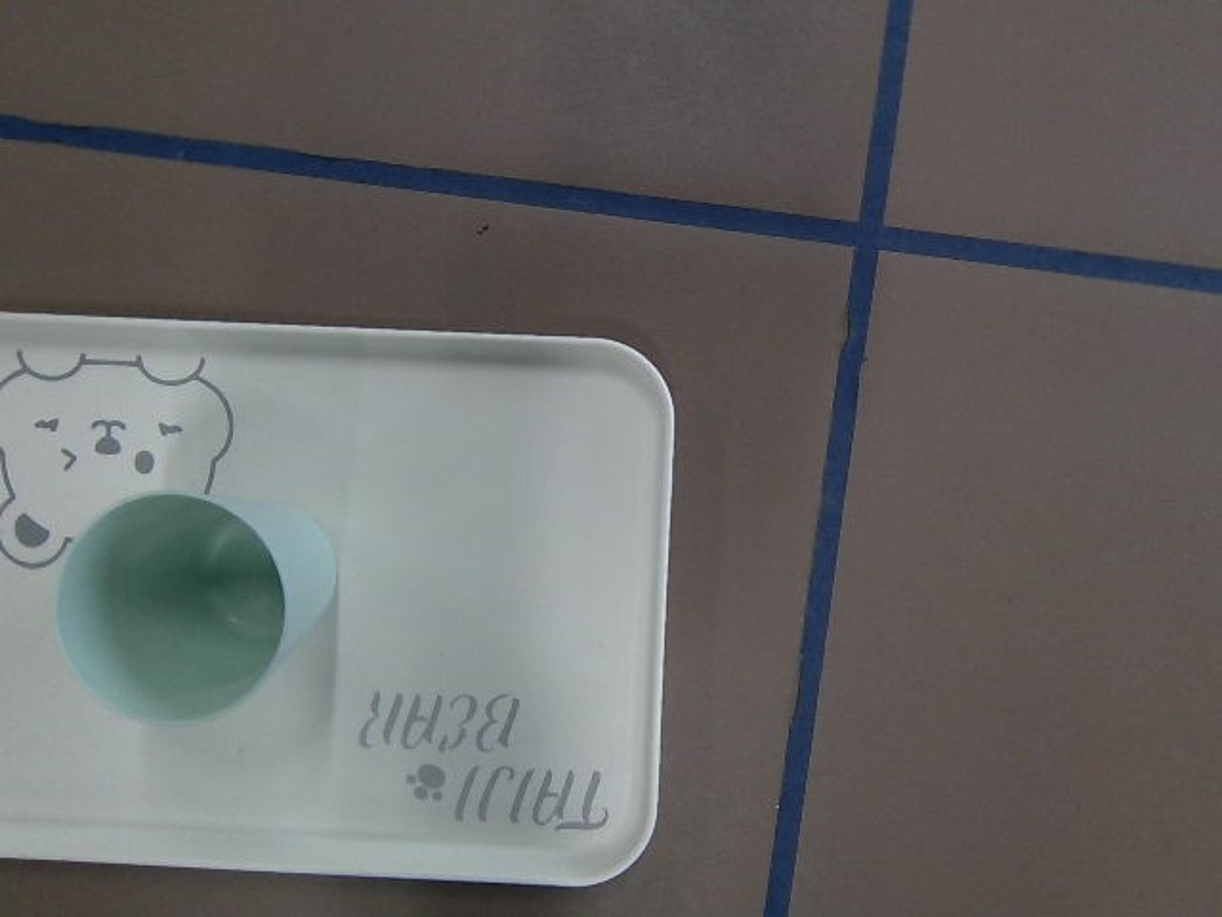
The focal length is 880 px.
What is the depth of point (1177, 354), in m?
0.37
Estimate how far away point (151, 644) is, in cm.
31.7
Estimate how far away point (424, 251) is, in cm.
36.6
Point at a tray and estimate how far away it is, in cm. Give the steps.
Pixel: (461, 730)
Edges: (315, 872), (339, 330)
Size in pixels = sqrt((339 - 315)^2 + (872 - 330)^2) = 543 px
Physical size ≈ 22.3 cm
Distance from the camera = focal length * physical size / size in pixels = 880 * 22.3 / 543 = 36.1 cm
